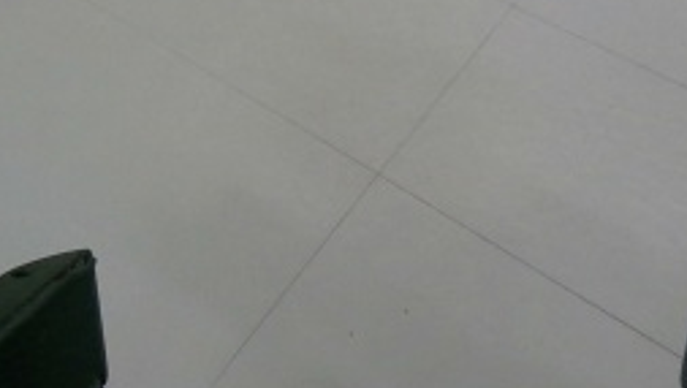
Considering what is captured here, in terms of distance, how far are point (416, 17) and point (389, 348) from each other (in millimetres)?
132

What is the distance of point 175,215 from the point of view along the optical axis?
8.04 inches

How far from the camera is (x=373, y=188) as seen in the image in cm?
20.5

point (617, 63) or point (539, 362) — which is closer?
point (539, 362)

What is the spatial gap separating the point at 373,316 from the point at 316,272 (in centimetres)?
2.4

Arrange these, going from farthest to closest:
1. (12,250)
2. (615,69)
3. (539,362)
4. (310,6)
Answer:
(310,6)
(615,69)
(12,250)
(539,362)

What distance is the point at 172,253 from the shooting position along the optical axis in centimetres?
19.8

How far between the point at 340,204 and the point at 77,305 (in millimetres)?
128

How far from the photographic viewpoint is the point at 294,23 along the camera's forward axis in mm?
240

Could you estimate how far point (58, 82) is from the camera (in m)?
0.23

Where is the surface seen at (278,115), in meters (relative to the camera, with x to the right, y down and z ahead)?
(-0.024, -0.029, 0.221)

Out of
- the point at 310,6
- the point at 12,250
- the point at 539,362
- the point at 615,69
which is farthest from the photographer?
the point at 310,6

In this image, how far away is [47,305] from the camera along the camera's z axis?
7.4 cm

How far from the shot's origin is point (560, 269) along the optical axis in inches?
7.44

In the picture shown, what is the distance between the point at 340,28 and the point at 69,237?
0.421 feet

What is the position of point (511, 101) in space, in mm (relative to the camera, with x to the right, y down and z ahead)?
(61, -33, 219)

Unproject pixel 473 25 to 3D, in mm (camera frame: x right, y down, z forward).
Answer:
(51, -65, 236)

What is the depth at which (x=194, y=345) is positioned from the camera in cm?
18.3

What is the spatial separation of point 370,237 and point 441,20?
96mm

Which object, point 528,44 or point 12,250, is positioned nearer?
point 12,250

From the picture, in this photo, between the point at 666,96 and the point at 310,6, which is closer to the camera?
the point at 666,96

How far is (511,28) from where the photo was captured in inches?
9.23
